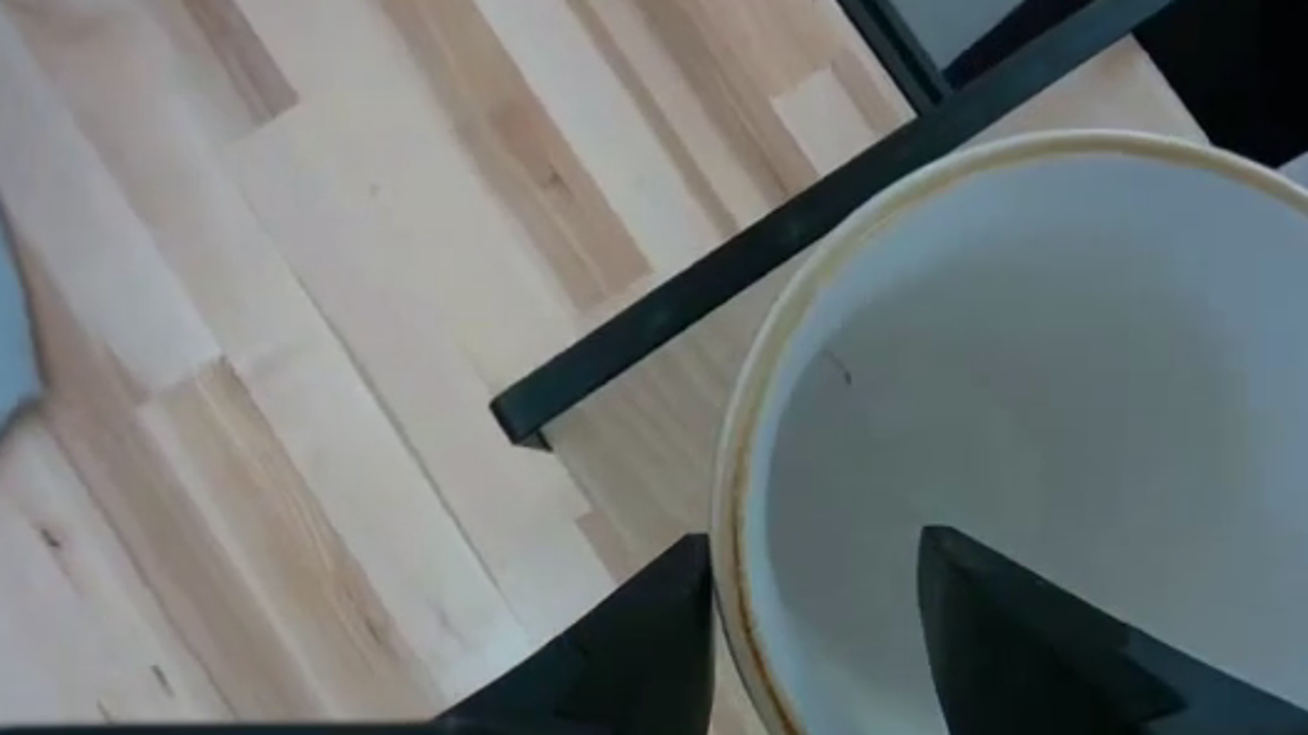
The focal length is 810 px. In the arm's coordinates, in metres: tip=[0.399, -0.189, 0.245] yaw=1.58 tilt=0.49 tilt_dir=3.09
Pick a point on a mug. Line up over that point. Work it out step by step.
Mug: pixel (1274, 477)
Going straight down, the gripper lands at: (749, 550)
Gap right in the picture ~ 0.075 m
Gap up in the picture ~ 0.013 m
Picture right, in the arm's axes = (cos(yaw), sin(yaw)) = (cos(1.58), sin(1.58)) = (-0.009, 1.000)
Picture up, in the arm's axes = (-sin(yaw), cos(yaw)) = (-1.000, -0.009)
Move = gap right * picture right + gap up * picture up = 0.075 * (-0.009, 1.000) + 0.013 * (-1.000, -0.009) = (-0.014, 0.075) m
Goal = tip + move = (0.399, -0.189) + (-0.014, 0.075) = (0.385, -0.114) m
Distance to move = sqrt((-0.014)**2 + 0.075**2) = 0.076 m
Already lined up (within 0.02 m)? 0.076 >= 0.02, so no
